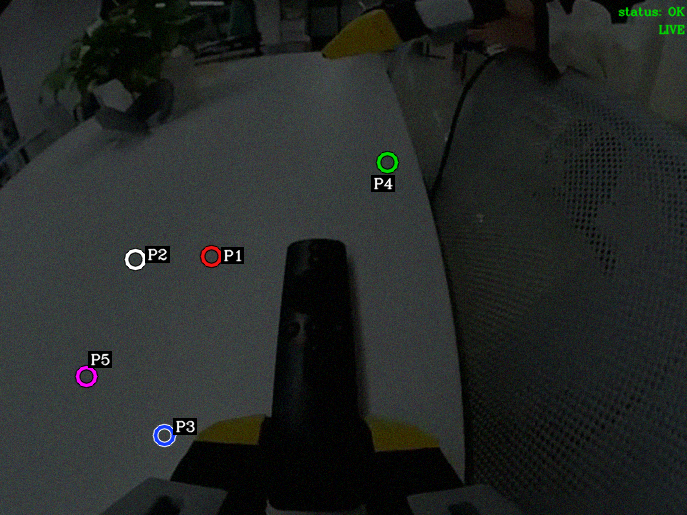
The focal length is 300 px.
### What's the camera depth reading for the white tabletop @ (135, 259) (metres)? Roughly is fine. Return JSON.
{"value_m": 0.19}

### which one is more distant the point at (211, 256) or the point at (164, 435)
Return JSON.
{"value": "point at (211, 256)"}

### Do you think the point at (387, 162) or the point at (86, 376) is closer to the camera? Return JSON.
{"value": "point at (86, 376)"}

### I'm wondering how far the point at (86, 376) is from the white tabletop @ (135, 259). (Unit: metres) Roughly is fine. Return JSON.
{"value_m": 0.10}

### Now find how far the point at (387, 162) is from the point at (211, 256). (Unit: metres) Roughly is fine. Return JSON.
{"value_m": 0.19}

